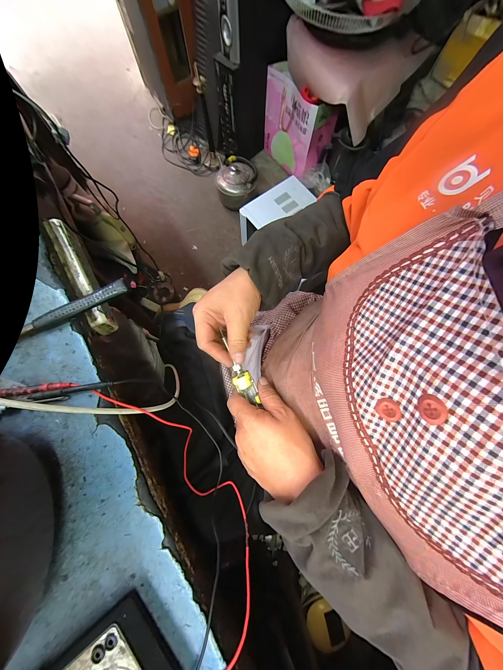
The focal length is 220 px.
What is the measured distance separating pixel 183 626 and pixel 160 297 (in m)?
1.103

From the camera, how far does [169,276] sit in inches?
48.63

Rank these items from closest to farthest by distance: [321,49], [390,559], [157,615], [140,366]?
[390,559] → [157,615] → [140,366] → [321,49]

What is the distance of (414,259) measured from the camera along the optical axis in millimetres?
162

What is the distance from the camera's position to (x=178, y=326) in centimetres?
53.8

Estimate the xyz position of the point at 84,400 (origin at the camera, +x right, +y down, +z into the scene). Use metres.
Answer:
(-0.214, 0.083, 0.284)

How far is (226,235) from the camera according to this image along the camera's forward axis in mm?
1317

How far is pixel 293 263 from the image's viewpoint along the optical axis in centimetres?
30.7

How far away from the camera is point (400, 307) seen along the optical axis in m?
0.164

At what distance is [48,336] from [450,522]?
450mm

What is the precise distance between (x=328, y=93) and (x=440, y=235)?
4.282 ft

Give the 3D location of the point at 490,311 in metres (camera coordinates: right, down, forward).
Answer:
(0.123, -0.012, 0.113)

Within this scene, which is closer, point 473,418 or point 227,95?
point 473,418

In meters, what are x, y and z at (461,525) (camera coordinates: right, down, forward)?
(0.127, 0.115, 0.134)

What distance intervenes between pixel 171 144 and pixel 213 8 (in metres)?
0.641

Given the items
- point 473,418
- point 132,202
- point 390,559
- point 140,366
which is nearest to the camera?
point 473,418

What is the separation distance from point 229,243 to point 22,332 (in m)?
1.157

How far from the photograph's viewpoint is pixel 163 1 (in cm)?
109.4

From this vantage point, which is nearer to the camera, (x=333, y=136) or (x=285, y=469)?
(x=285, y=469)

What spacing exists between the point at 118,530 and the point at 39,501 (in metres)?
0.089

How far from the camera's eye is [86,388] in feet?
0.911

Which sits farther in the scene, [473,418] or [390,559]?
[390,559]

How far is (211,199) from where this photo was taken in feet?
4.501
